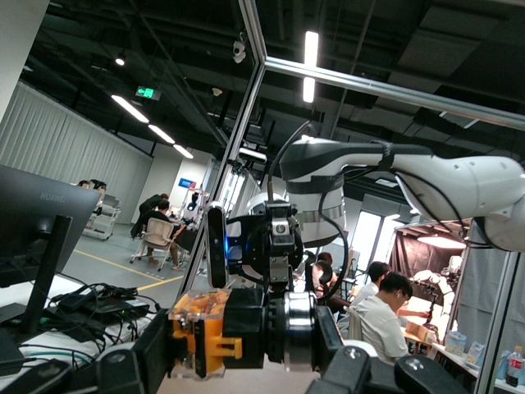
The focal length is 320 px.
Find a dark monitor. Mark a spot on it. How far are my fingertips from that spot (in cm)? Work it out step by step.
Where the fingertips would meet: pixel (245, 320), depth ≈ 16.4 cm
Dark monitor: pixel (38, 204), depth ≈ 86.9 cm
Ahead = object depth - fingertip depth = 86.9 - 16.4 = 70.5 cm
Right of the fingertips ≈ -61.3 cm
Down from the fingertips ≈ -5.0 cm
Distance = √(ahead² + right² + down²) = √(70.5² + (-61.3)² + (-5.0)²) = 93.6 cm
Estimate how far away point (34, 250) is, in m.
0.911
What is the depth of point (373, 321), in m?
2.210
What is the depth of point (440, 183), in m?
0.492
